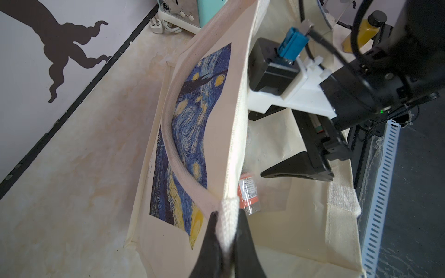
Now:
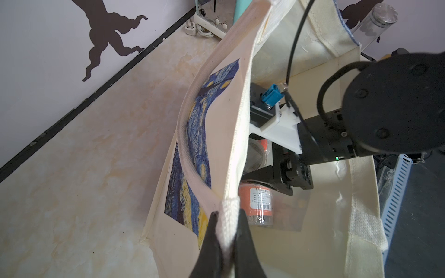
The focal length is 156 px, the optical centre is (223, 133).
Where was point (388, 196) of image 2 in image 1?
[379, 165]
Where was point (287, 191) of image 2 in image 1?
moved
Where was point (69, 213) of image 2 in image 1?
[58, 241]
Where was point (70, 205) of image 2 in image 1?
[58, 233]
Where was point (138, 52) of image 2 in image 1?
[105, 61]
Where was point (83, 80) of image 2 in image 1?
[49, 101]
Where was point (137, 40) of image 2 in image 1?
[101, 49]
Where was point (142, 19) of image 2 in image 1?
[102, 25]
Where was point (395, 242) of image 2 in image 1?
[390, 209]
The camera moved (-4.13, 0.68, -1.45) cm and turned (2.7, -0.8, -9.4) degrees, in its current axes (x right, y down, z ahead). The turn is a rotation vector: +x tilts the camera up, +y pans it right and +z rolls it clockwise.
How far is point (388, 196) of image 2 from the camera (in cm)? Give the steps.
Same point in image 1: (379, 165)
Lens distortion: small
With the camera's turn undone = (379, 165) rotated by (-2.7, 0.8, 9.4) degrees = (378, 199)
Parallax in x = 378 - 388 = -10 px
Pixels from centre = 378 - 223 = 155 px
Depth = (focal length × move right - pixels from centre × move ahead) / parallax = (156 × (-4.13) - 155 × (-1.45)) / (-10) = (-644.28 - (-224.75)) / (-10) = -419.53 / (-10) = 42.0 cm
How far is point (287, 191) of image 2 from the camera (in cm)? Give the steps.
Same point in image 1: it moved, so can't triangulate
Depth by eye ≈ 20.5 cm
